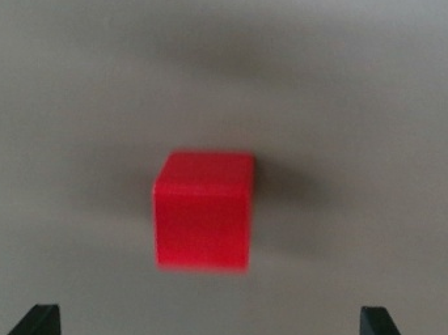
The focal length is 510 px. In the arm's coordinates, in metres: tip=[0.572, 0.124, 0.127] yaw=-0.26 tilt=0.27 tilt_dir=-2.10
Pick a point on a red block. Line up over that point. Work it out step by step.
Red block: pixel (203, 189)
Going straight down, the gripper lands at: (235, 193)
Offset right in the picture ≈ -0.015 m
Offset up in the picture ≈ 0.001 m
Picture right, in the arm's axes = (cos(yaw), sin(yaw)) = (cos(-0.26), sin(-0.26)) = (0.966, -0.257)
Picture up, in the arm's axes = (-sin(yaw), cos(yaw)) = (0.257, 0.966)
Move = offset right × picture right + offset up × picture up = -0.015 × (0.966, -0.257) + 0.001 × (0.257, 0.966) = (-0.014, 0.005) m
New position = tip + move = (0.572, 0.124) + (-0.014, 0.005) = (0.558, 0.129) m
Distance to move = √((-0.014)² + 0.005²) = 0.015 m
Lined up before moving (within 0.02 m)? 0.015 < 0.02, so yes
